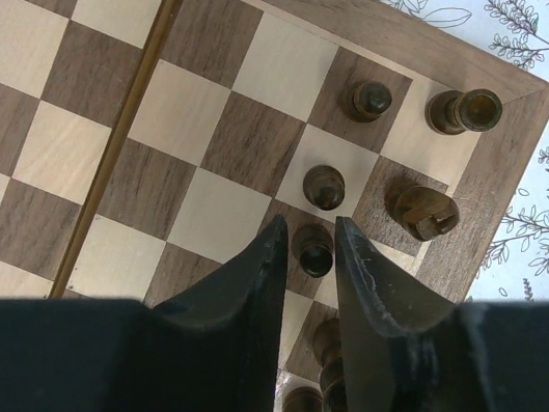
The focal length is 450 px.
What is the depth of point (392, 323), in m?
0.06
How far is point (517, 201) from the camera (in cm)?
20.0
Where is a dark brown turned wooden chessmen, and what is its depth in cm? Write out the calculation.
Pixel: (461, 112)
Opposite edges: (463, 93), (464, 130)
Apparent span = √((464 - 463)² + (130 - 93)²) = 37 px
Actual span ≈ 1.2 cm
Distance = focal length × actual span / apparent span = 450 × 1.2 / 37 = 14.6 cm
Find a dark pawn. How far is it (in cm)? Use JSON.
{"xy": [324, 180], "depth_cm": 15.1}
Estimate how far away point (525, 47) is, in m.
0.20
